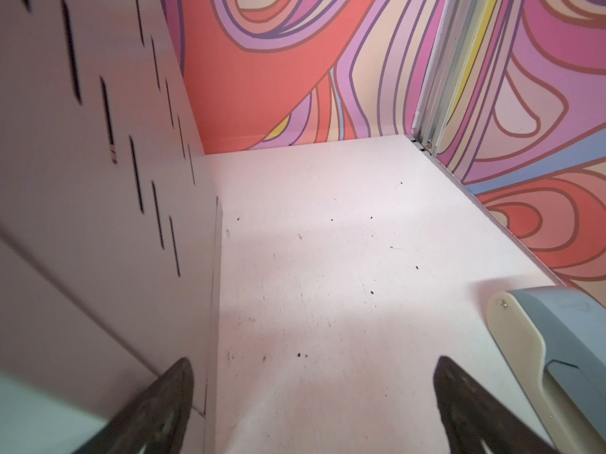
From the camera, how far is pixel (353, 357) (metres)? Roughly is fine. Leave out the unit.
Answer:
0.17
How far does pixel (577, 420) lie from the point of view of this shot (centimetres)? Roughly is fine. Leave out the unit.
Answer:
13
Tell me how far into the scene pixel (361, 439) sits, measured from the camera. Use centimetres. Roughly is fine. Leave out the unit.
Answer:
14
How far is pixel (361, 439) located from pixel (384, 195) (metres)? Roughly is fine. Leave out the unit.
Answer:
0.22
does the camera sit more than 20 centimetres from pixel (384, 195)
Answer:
yes
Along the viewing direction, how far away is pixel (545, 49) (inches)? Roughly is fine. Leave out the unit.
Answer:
10
